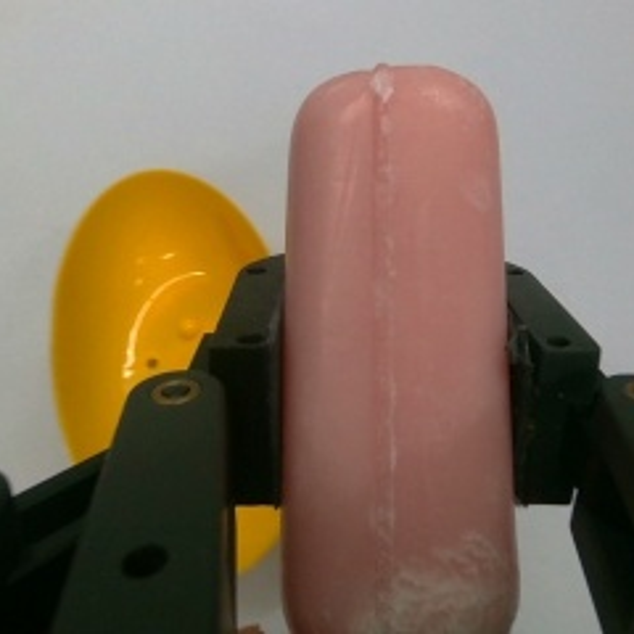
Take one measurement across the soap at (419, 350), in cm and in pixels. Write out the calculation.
Real size ≈ 3.2 cm
Edges: (283, 350), (503, 350)
Apparent size = 503 − 283 = 220 px
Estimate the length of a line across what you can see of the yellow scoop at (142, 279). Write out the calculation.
Real size ≈ 8.2 cm
Edges: (57, 400), (210, 185)
Apparent size = √((210 − 57)² + (400 − 185)²) = 264 px
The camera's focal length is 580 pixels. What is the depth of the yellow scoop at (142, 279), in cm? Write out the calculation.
Distance from the camera = focal length × real size / apparent size = 580 × 8.2 / 264 = 18.0 cm
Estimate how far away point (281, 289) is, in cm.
9.9
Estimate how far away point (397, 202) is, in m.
0.084
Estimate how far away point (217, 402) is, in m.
0.075
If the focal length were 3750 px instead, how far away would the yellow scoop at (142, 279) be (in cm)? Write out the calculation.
Distance from the camera = focal length × real size / apparent size = 3750 × 8.2 / 264 = 116.5 cm
